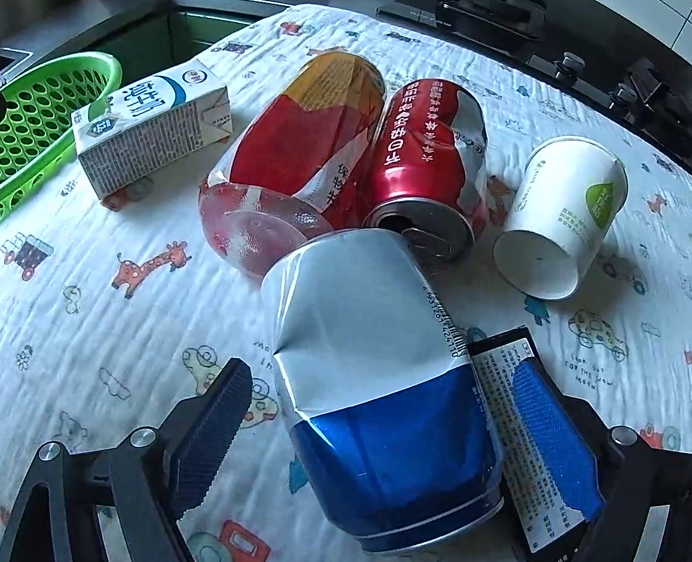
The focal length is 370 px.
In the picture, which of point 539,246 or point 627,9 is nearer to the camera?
point 539,246

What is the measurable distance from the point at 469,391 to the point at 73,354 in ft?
0.610

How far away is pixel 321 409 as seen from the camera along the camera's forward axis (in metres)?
0.109

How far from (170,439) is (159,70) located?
81.4 centimetres

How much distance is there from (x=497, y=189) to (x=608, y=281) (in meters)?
0.104

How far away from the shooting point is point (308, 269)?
12.4 centimetres

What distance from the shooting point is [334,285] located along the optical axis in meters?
0.122

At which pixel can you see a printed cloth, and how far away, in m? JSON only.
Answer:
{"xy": [82, 365], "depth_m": 0.149}

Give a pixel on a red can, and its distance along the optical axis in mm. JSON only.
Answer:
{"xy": [429, 156], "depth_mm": 153}

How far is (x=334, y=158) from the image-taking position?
0.478ft

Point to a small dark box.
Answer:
(537, 467)

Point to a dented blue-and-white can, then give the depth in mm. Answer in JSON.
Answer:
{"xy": [381, 395], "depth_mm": 109}

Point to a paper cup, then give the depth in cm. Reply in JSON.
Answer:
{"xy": [561, 216], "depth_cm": 15.6}

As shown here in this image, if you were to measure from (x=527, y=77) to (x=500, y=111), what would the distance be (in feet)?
0.429

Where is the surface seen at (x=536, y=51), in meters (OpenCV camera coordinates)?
(0.309, -0.382, 0.464)

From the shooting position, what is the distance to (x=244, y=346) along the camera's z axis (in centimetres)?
16.6

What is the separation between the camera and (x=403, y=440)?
0.326 ft

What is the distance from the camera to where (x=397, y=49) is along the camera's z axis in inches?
13.70

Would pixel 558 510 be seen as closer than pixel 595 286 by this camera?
Yes

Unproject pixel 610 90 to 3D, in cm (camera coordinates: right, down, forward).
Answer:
(45.7, -33.2, 45.5)

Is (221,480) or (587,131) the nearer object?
(221,480)

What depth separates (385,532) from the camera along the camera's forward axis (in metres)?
0.088
